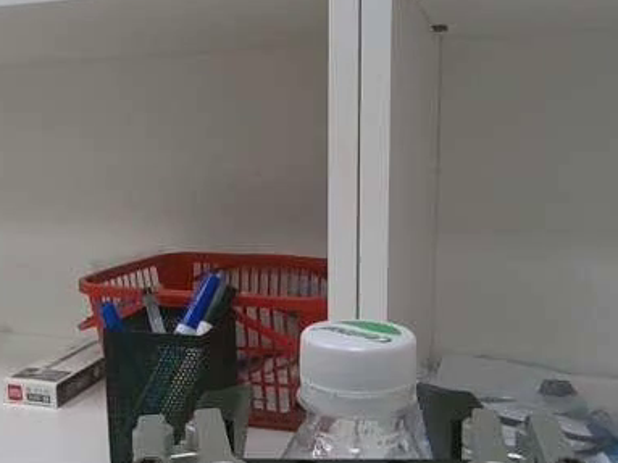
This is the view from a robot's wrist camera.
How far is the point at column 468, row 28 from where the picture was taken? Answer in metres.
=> 0.540 metres
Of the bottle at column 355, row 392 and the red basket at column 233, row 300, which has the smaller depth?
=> The bottle
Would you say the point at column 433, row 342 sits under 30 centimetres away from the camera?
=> No
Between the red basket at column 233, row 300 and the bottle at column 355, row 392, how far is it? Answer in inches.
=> 11.5 inches
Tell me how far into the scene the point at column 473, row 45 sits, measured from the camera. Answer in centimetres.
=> 58.0 centimetres
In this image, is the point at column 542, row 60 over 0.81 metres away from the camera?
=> No
